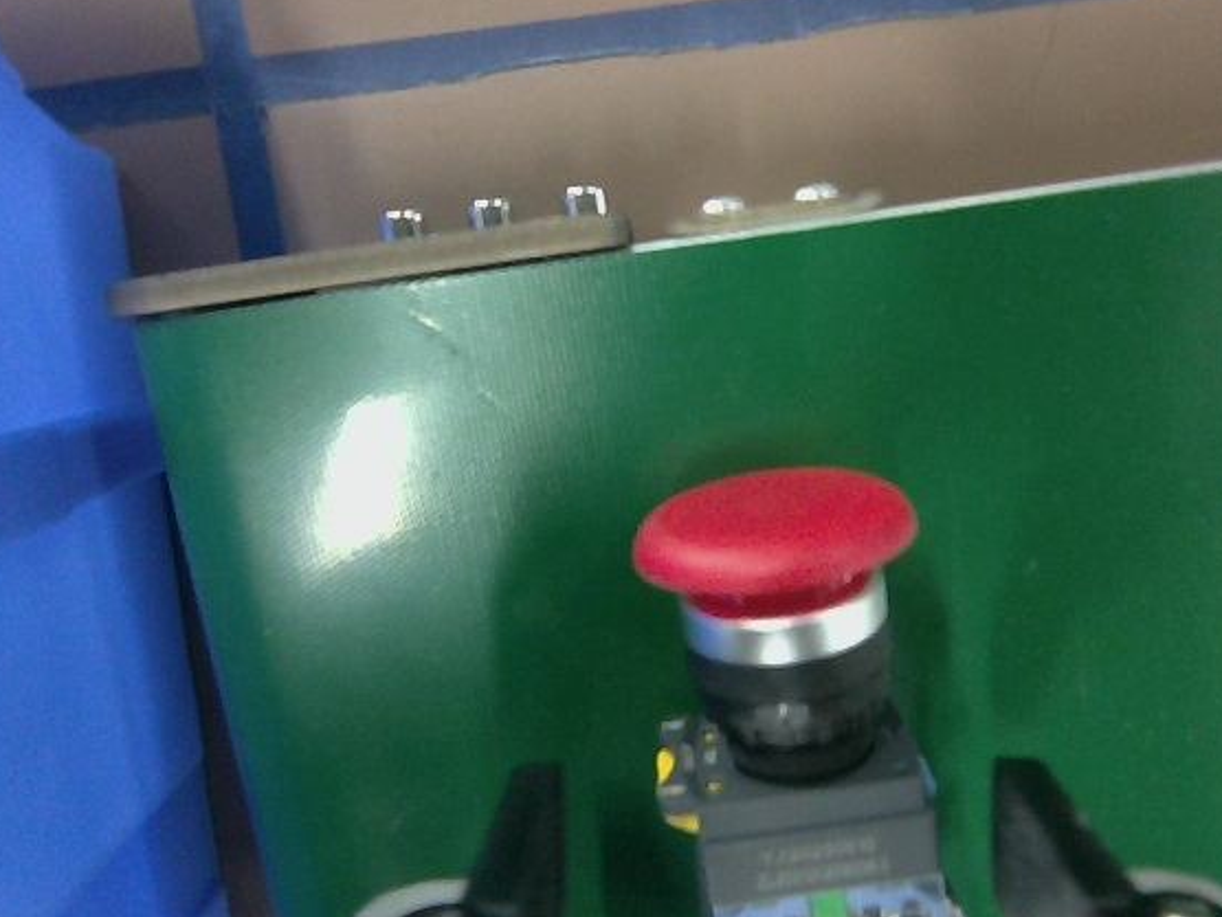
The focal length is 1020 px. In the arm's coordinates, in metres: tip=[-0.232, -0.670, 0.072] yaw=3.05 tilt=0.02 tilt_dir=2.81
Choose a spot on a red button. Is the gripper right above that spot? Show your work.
Red button: at (792, 539)
Going straight down, the gripper lands at: (772, 811)
Gap right in the image ≈ 0.002 m
Gap up in the image ≈ 0.047 m
Image right, in the arm's axes = (cos(yaw), sin(yaw)) = (cos(3.05), sin(3.05)) = (-0.996, 0.091)
Image up, in the arm's axes = (-sin(yaw), cos(yaw)) = (-0.091, -0.996)
Move = gap right * image right + gap up * image up = 0.002 * (-0.996, 0.091) + 0.047 * (-0.091, -0.996) = (-0.006, -0.047) m
Goal = tip + move = (-0.232, -0.670) + (-0.006, -0.047) = (-0.238, -0.717) m
Distance to move = sqrt((-0.006)^2 + (-0.047)^2) = 0.047 m
Lined up (within 0.02 m)? 0.047 >= 0.02, so no
